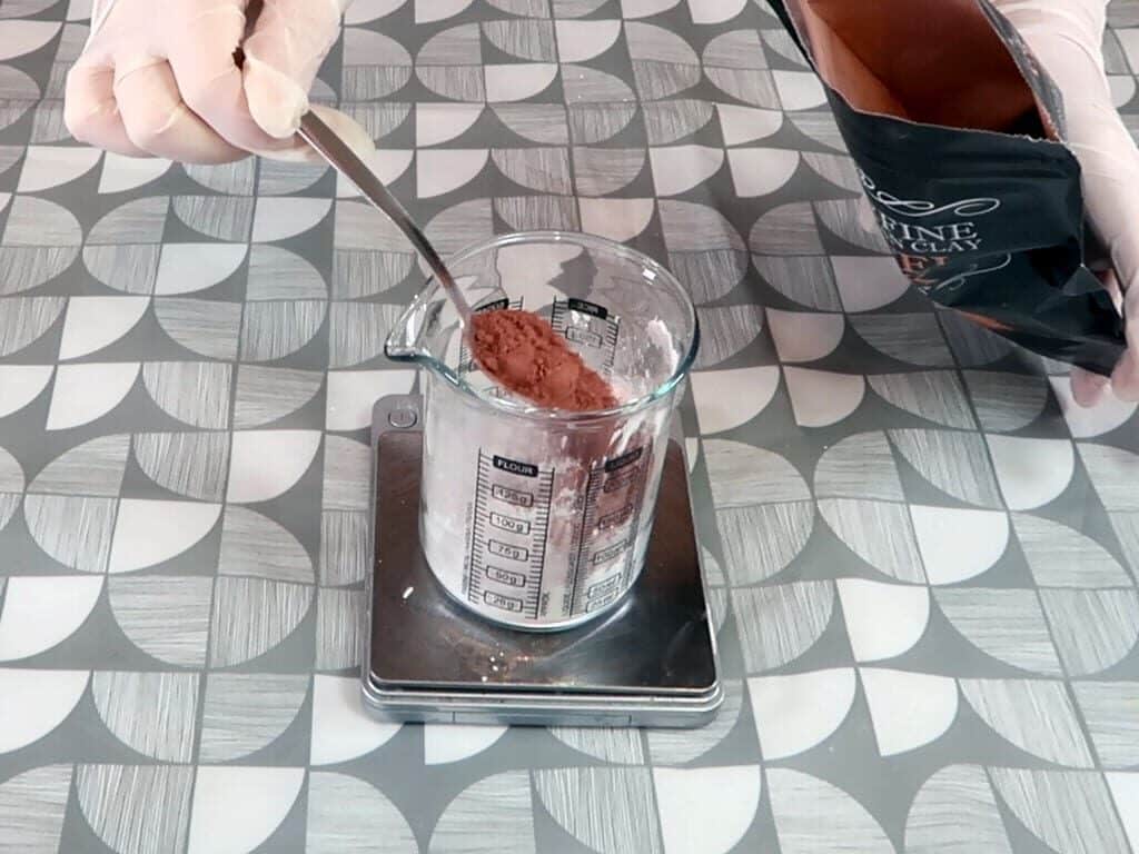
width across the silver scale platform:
4 inches
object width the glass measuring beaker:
3 inches
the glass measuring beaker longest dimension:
5 inches
